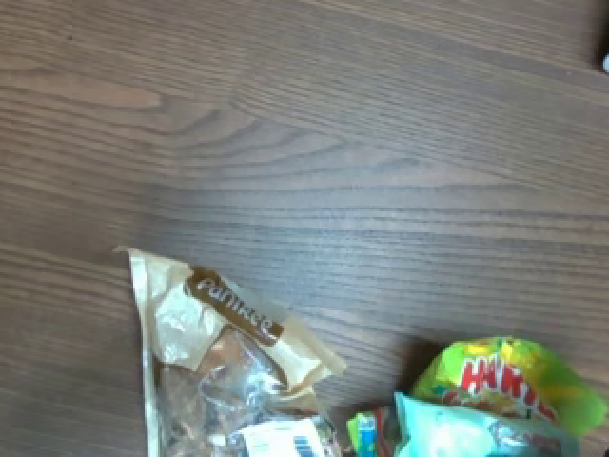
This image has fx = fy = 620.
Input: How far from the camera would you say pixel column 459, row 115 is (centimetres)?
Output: That's 46.2 cm.
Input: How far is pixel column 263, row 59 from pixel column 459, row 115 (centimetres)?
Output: ~14.7 cm
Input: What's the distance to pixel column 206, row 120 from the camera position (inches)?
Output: That's 16.9 in.
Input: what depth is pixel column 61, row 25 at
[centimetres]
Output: It's roughly 41.7 cm from the lens.
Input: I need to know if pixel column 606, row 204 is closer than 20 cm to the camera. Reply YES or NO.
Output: NO
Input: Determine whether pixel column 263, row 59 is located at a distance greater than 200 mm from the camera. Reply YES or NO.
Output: YES
